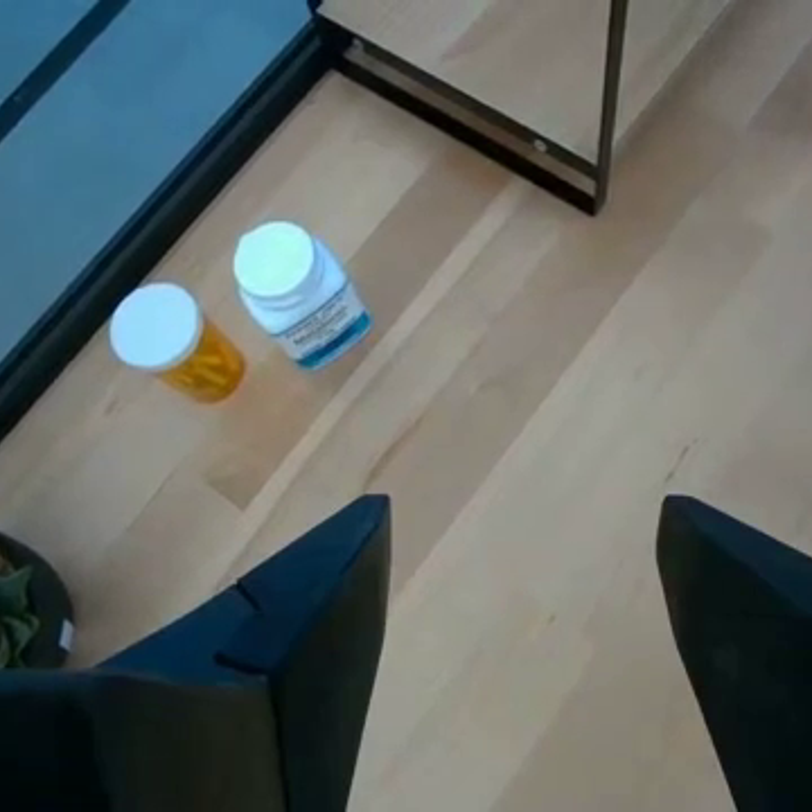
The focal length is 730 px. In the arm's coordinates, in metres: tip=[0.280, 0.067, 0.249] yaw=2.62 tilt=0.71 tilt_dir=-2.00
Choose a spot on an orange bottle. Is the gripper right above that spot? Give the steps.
Orange bottle: pixel (172, 341)
Where the gripper would land: (525, 642)
Error right in the image ≈ -0.164 m
Error up in the image ≈ 0.135 m
Image right, in the arm's axes = (cos(yaw), sin(yaw)) = (cos(2.62), sin(2.62)) = (-0.867, 0.498)
Image up, in the arm's axes = (-sin(yaw), cos(yaw)) = (-0.498, -0.867)
Move = error right * image right + error up * image up = -0.164 * (-0.867, 0.498) + 0.135 * (-0.498, -0.867) = (0.075, -0.199) m
Goal = tip + move = (0.280, 0.067) + (0.075, -0.199) = (0.355, -0.132) m
Length of the move = sqrt(0.075^2 + (-0.199)^2) = 0.213 m
Lined up (within 0.02 m)? 0.213 >= 0.02, so no
